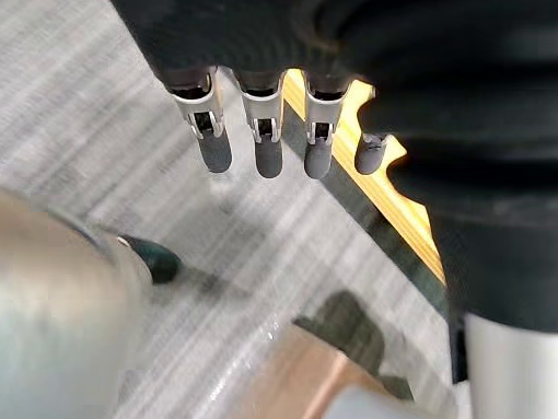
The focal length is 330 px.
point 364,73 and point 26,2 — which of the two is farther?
point 26,2

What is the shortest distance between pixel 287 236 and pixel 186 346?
0.825ft

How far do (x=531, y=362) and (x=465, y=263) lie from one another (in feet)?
0.069

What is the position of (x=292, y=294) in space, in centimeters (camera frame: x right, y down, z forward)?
(2.8, 16.3, 61.8)

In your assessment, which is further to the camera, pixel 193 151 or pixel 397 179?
pixel 193 151

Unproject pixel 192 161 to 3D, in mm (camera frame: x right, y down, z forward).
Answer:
(-144, -79, 570)

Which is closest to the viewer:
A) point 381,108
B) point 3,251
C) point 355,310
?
point 381,108

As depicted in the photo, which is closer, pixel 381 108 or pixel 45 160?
pixel 381 108

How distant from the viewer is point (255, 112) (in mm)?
157

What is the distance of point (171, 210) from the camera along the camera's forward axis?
553mm

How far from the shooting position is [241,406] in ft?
1.841

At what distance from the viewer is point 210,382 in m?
0.555

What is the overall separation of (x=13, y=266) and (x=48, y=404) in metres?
0.051

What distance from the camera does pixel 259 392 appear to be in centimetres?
55.7

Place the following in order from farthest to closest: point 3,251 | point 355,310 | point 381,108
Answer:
point 355,310 > point 3,251 > point 381,108

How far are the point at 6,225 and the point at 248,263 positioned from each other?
48.8cm

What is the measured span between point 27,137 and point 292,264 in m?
0.452

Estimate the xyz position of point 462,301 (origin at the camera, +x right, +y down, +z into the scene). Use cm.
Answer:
(3.8, 1.9, 6.5)

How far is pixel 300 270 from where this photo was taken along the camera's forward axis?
0.626 meters

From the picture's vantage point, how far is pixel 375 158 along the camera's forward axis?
154mm

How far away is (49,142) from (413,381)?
0.833 m

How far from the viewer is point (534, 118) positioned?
0.144 feet

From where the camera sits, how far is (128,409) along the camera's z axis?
1.674 feet
